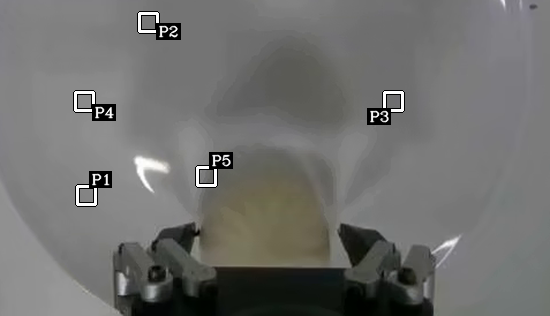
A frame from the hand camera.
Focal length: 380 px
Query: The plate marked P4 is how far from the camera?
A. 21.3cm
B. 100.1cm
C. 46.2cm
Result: A
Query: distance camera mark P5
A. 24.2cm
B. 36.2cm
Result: A
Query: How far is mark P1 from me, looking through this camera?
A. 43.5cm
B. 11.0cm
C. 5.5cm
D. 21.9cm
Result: D
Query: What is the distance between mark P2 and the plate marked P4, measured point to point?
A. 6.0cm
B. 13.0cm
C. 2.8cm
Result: A
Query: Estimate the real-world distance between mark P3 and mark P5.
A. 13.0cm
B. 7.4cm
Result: A
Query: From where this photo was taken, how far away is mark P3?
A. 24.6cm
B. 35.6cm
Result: A
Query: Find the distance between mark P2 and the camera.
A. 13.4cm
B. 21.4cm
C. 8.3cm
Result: B
